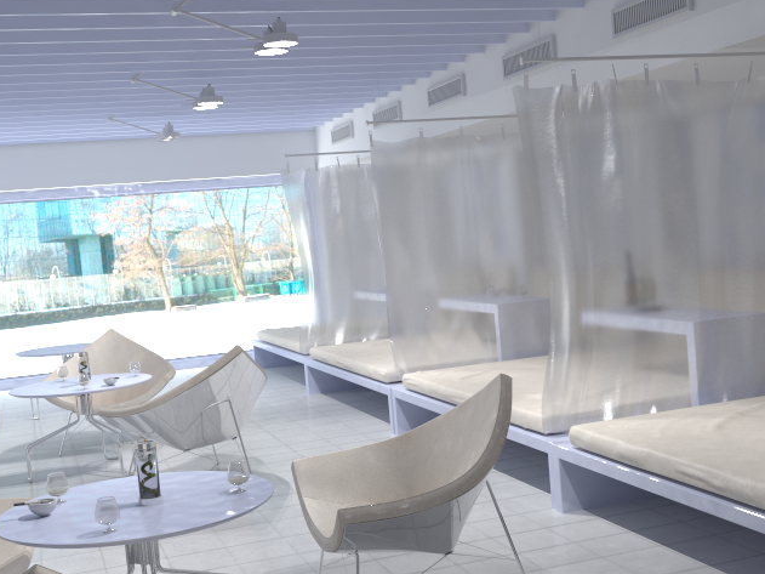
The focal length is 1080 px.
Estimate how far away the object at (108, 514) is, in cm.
293.6
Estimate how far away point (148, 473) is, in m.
3.189
